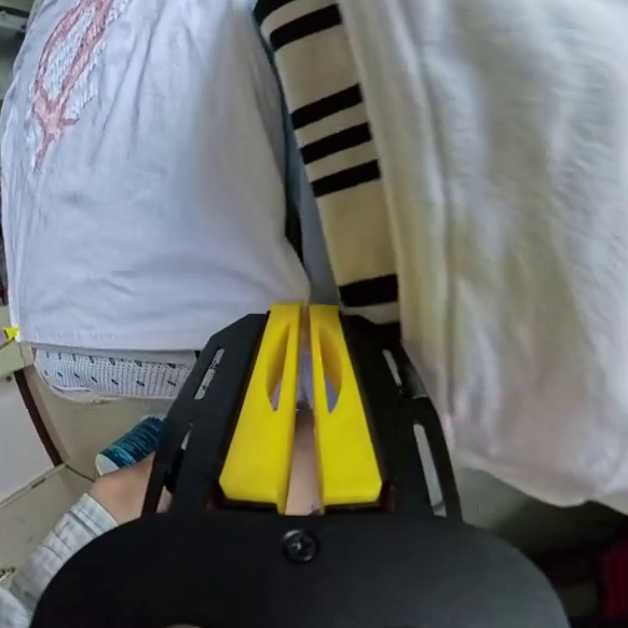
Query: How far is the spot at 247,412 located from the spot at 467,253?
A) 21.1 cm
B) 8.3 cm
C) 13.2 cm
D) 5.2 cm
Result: B
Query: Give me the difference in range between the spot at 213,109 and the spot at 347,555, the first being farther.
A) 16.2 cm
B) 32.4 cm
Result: A
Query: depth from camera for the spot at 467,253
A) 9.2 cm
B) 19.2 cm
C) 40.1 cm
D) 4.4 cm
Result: A
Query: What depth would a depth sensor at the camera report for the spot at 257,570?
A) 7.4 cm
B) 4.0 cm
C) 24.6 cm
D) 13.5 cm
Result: B
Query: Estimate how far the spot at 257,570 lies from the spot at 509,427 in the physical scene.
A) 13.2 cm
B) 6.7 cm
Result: A
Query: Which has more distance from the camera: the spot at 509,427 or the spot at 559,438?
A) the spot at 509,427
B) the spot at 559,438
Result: A
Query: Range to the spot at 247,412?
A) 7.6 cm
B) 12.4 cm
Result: A
